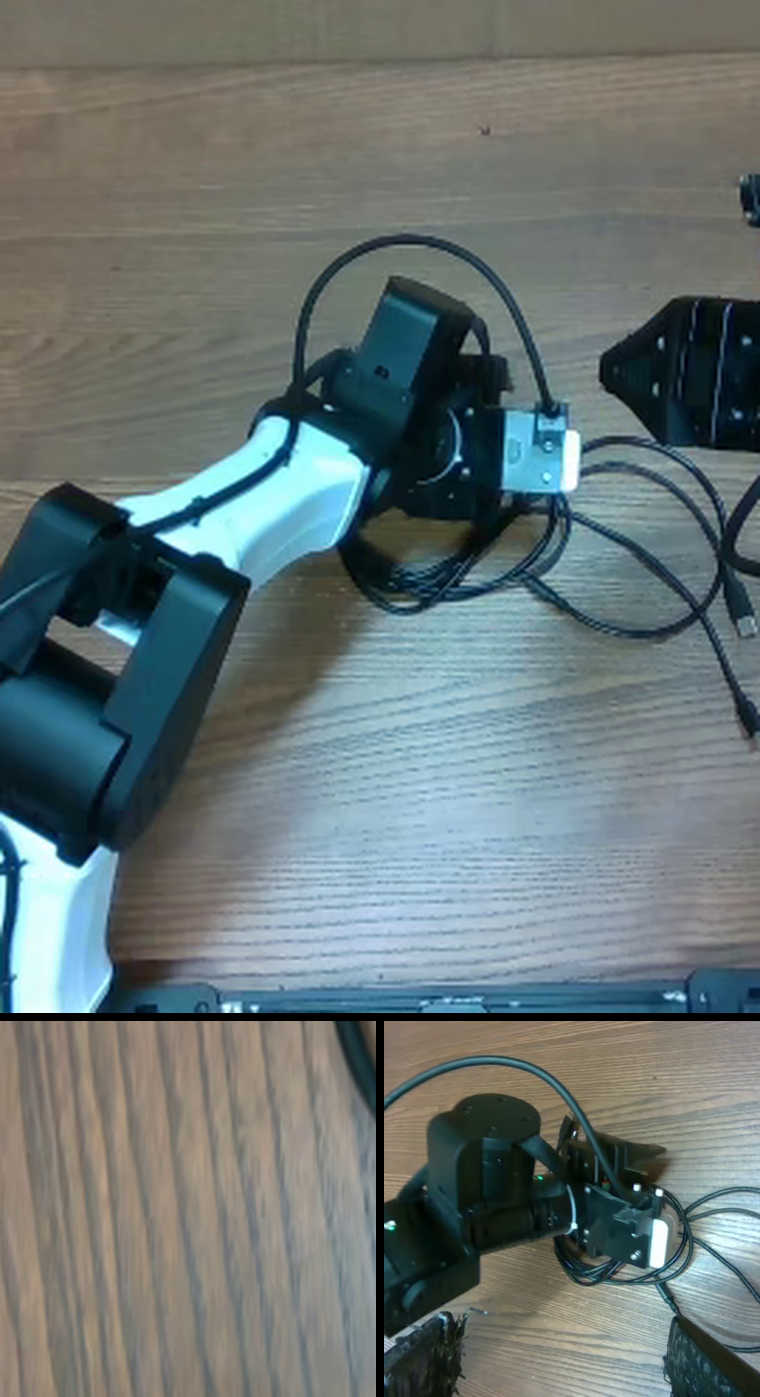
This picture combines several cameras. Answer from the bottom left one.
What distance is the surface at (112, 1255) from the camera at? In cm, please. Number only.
15.3
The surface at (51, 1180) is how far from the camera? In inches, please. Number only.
6.7
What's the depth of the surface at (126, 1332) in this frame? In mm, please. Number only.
147
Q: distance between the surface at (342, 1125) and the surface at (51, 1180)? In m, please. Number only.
0.078
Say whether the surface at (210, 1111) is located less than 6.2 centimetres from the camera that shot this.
no
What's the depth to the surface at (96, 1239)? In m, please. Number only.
0.157
